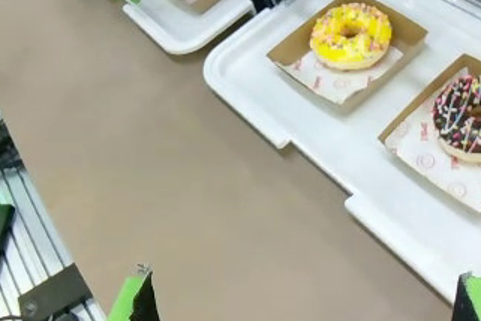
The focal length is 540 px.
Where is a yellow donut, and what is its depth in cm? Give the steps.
Pixel: (352, 35)
Opposite edges: (312, 36), (390, 36)
Size in the image = 390 - 312 = 78 px
Actual size ≈ 9.0 cm
Distance = focal length · actual size / size in the image = 540 · 9.0 / 78 = 62.3 cm
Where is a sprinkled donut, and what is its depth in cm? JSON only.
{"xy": [478, 111], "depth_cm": 49.9}
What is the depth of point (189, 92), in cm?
67.9
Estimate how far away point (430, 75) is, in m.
0.58
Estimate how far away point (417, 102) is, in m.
0.53
